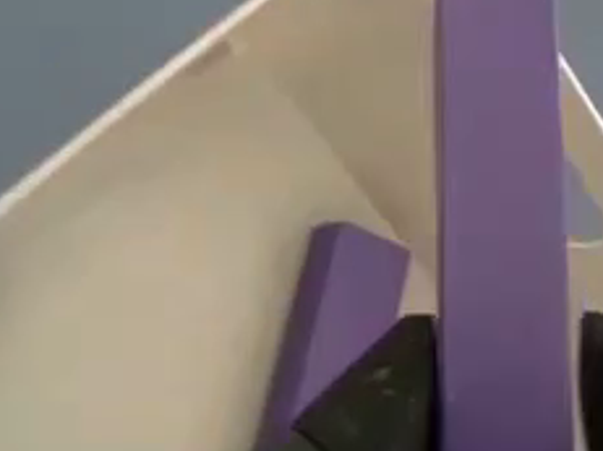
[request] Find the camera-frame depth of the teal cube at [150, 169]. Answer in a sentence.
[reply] I'd need a view that shows the teal cube, and this one doesn't.
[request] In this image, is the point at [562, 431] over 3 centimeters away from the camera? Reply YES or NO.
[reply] YES
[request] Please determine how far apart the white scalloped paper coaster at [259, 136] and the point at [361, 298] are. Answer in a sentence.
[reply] No white scalloped paper coaster in view, so I can't say.
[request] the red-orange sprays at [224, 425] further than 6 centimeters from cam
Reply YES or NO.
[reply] I don't see any red-orange sprays in this image.
